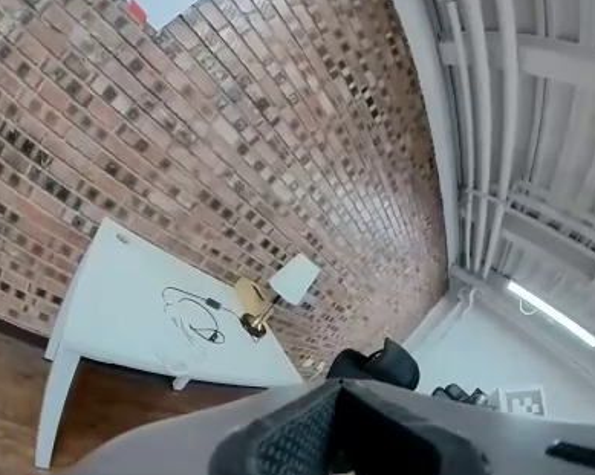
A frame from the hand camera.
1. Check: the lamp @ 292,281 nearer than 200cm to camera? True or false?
True
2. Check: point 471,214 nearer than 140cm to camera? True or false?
False
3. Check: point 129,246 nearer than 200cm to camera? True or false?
True
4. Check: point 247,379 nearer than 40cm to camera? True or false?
False
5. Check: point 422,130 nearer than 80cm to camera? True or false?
False
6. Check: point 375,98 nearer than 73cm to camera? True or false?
False
